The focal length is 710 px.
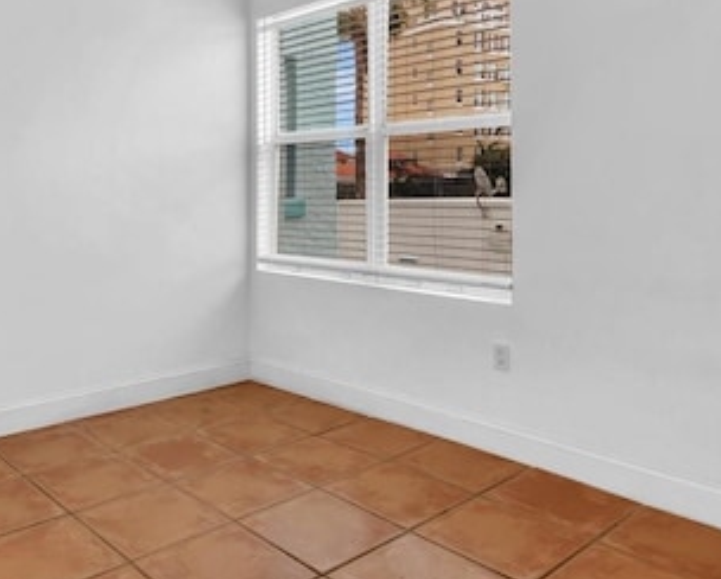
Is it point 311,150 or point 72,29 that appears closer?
point 72,29

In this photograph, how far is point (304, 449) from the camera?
3.15 metres

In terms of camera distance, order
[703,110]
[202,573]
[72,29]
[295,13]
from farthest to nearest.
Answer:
1. [295,13]
2. [72,29]
3. [703,110]
4. [202,573]

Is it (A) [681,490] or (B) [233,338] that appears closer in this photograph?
(A) [681,490]

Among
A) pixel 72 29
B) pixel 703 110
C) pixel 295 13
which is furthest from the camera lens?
pixel 295 13

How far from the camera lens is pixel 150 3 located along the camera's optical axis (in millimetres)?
3436

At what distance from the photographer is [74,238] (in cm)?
324

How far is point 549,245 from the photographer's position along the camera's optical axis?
9.75 ft

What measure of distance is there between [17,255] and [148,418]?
1.02m

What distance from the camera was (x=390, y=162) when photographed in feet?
11.6

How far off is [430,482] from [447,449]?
36 centimetres

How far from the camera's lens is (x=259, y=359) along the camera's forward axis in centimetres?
412

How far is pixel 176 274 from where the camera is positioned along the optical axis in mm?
3720

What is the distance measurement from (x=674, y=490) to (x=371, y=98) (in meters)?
2.07

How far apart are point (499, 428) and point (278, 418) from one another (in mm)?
1018

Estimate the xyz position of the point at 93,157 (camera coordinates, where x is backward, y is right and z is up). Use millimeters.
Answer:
(-3280, -1326, 650)

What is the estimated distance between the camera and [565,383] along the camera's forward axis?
9.82ft

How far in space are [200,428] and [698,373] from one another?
2.00 metres

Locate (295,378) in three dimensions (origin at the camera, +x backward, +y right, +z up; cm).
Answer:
(-393, -38, -48)

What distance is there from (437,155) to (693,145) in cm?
106

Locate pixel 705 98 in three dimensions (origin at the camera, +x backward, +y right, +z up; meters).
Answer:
(-2.57, 1.11, 0.65)

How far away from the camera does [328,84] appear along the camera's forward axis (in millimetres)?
3743

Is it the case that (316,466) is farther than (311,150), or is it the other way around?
(311,150)
